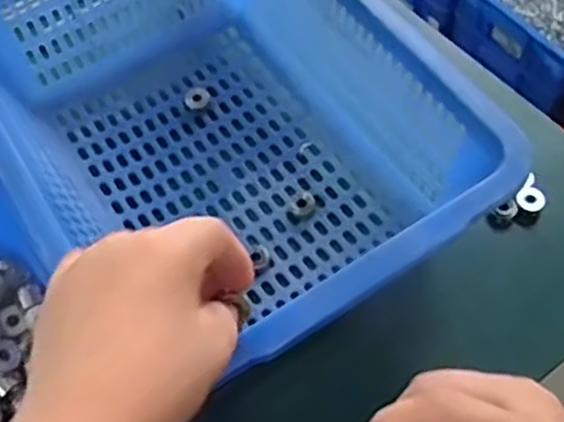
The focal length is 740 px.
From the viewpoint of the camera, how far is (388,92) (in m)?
0.513

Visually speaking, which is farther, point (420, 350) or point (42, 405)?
point (420, 350)

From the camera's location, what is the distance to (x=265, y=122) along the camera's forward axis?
600mm

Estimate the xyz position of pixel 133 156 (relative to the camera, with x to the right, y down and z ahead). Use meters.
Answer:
(-0.118, -0.044, 0.590)

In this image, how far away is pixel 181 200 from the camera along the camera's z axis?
567 mm

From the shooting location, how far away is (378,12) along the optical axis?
1.619ft

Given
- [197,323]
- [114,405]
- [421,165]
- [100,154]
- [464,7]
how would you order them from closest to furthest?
[114,405]
[197,323]
[421,165]
[100,154]
[464,7]

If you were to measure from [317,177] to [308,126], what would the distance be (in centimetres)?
4.7

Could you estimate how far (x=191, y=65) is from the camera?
2.069ft

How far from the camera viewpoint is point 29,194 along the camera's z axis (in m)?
0.433

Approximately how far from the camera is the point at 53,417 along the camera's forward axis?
0.861ft

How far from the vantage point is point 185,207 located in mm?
564

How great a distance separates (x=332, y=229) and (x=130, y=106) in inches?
8.00

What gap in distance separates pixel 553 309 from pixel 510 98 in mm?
168

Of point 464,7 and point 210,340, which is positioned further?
point 464,7

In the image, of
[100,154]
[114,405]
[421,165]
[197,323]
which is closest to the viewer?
[114,405]

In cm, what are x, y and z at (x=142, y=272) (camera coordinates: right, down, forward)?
(-5.4, 2.4, 28.7)

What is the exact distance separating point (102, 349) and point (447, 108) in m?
0.280

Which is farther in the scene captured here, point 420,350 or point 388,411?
point 420,350

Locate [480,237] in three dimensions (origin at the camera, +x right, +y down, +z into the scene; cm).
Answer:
(14.4, 1.9, 53.2)

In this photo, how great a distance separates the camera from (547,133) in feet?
1.894

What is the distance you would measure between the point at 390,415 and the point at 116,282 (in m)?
0.122

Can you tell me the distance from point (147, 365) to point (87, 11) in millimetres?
392
